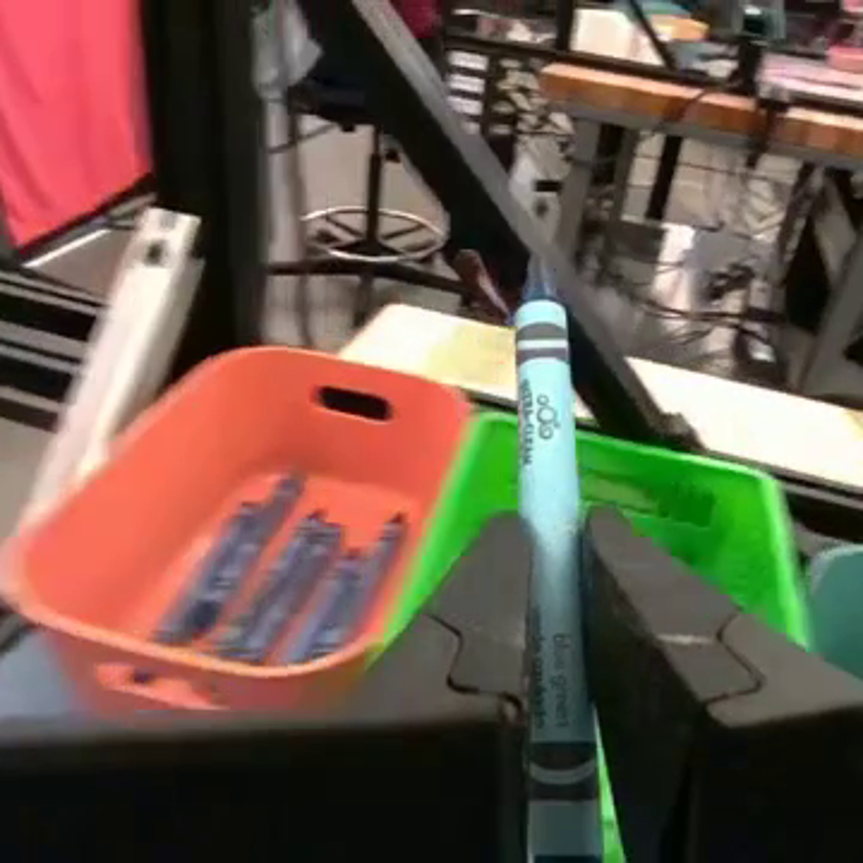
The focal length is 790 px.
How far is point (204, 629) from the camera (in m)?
0.26
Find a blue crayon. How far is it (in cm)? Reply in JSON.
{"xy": [562, 741], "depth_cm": 9.0}
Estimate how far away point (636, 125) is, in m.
1.43
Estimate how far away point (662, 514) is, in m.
0.30
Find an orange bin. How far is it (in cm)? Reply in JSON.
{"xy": [274, 411], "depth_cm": 31.7}
